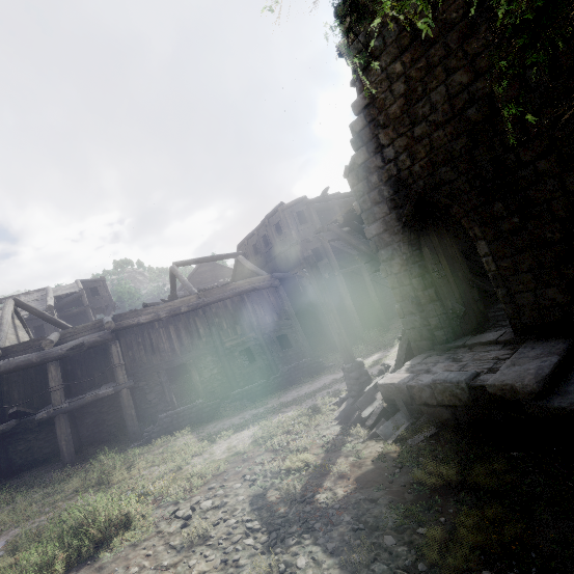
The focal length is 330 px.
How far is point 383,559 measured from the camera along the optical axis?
13.7 ft

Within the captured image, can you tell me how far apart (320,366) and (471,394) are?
34.7 feet

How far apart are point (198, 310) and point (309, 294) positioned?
712cm

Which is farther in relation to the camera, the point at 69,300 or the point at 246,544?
the point at 69,300

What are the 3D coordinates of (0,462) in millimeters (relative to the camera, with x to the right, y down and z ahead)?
(-11451, 6998, 12974)

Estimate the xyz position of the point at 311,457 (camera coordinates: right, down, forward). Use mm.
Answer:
(513, 3594, 7139)

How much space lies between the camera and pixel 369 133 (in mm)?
9273

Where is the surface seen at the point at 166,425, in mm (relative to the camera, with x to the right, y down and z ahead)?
(-4685, 5341, 12819)

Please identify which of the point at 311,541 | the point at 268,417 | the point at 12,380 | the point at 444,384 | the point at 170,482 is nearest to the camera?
the point at 311,541

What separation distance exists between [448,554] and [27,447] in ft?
53.4

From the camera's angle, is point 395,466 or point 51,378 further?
point 51,378

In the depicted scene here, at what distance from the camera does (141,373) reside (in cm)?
1602

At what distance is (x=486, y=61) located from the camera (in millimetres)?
6832

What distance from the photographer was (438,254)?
951 cm

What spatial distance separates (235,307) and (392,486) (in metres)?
14.3

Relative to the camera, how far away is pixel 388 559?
4.17 meters

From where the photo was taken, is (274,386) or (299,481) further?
(274,386)

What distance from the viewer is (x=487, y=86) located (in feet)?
22.8

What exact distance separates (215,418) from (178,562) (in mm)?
8352

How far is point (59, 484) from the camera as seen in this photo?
10.1 m

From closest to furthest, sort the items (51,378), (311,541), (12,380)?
1. (311,541)
2. (51,378)
3. (12,380)

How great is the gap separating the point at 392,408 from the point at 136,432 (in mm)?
10596

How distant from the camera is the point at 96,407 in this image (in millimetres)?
14980
